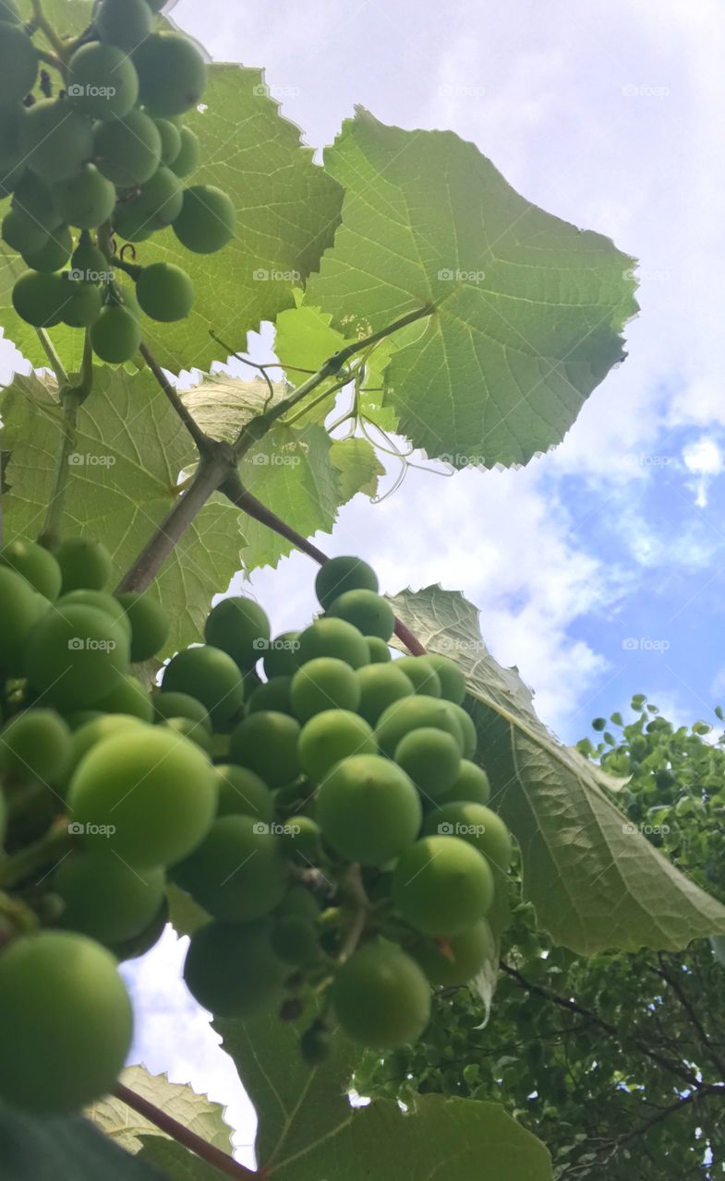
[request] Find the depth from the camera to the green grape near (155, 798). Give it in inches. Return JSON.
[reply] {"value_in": 6.6}
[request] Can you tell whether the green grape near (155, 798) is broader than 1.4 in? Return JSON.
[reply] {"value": false}
